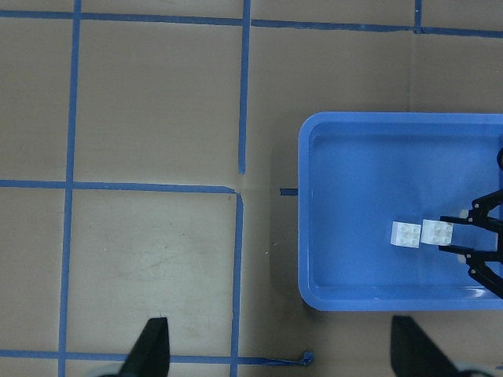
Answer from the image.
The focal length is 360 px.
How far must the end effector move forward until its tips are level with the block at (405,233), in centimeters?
The block at (405,233) is 33.4 centimeters ahead.
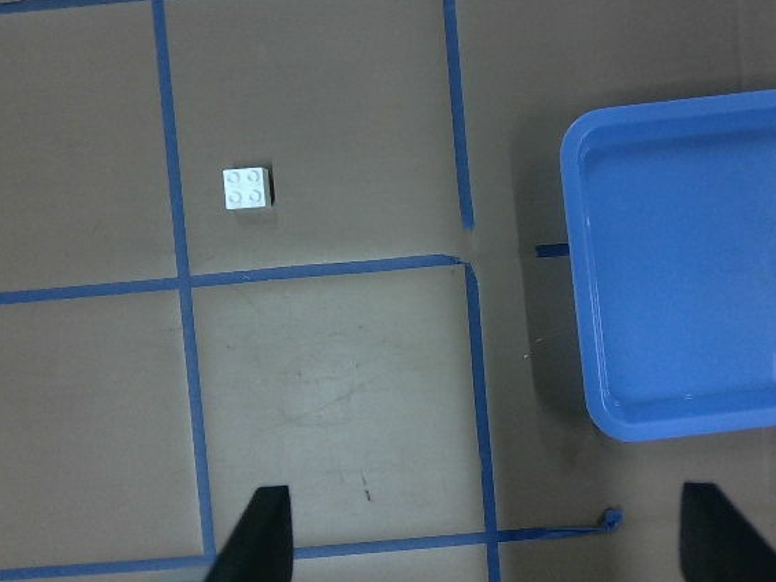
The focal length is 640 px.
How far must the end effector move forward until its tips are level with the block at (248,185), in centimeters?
The block at (248,185) is 38.5 centimeters ahead.
